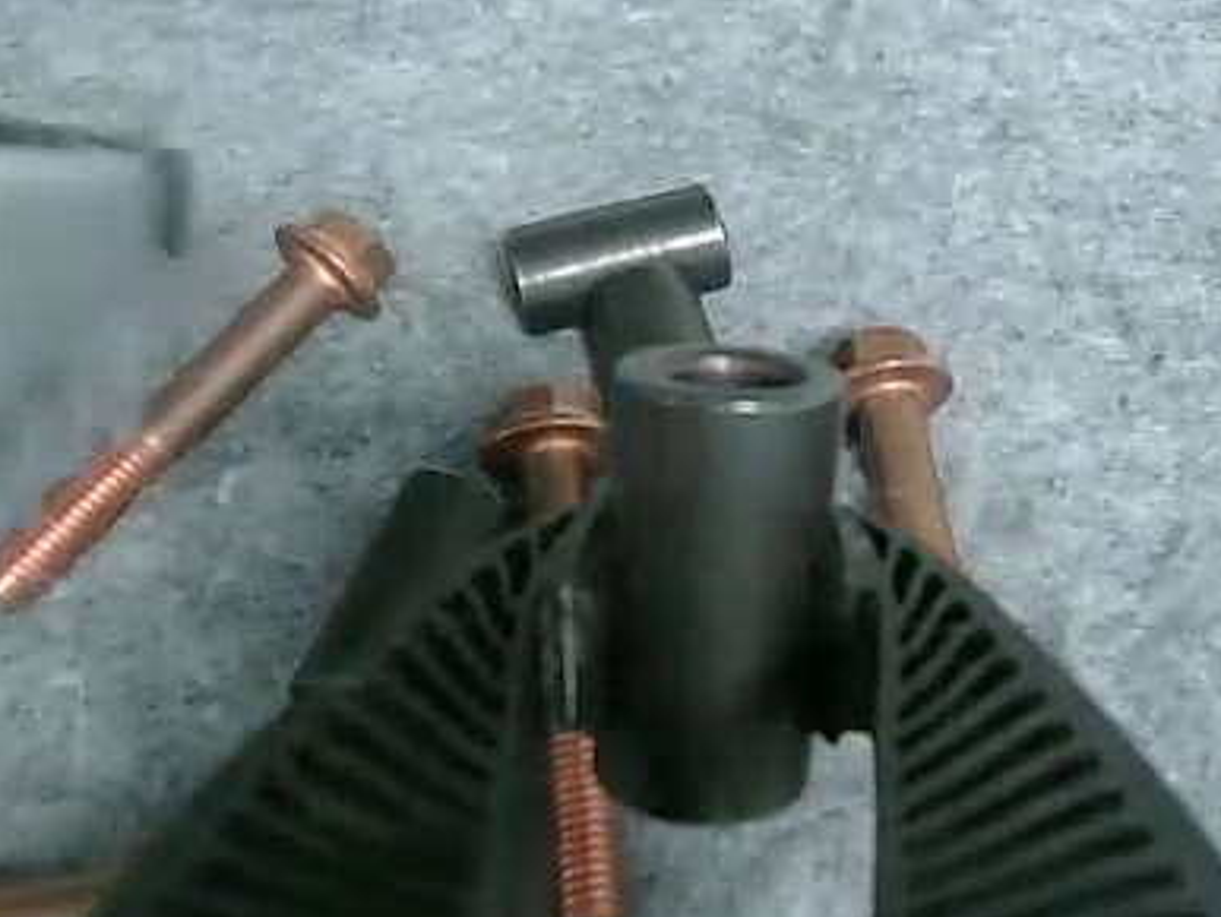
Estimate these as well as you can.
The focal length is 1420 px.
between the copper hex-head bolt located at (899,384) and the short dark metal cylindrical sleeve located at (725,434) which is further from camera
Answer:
The copper hex-head bolt sits farther back.
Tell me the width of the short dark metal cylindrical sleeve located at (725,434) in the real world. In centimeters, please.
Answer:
Roughly 1.8cm.
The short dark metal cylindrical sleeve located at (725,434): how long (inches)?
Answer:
It's 1.6in long.
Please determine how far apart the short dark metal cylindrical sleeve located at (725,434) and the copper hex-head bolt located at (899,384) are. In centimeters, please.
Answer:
Somewhere around 10.4cm.
